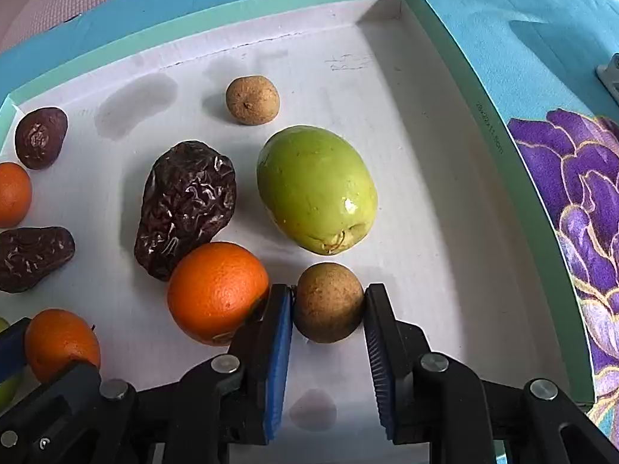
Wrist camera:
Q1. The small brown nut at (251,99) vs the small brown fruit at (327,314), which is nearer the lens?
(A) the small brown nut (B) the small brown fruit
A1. B

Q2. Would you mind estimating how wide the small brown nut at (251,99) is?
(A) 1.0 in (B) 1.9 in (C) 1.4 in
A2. A

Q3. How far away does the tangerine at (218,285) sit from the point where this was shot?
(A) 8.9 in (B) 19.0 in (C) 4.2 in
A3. C

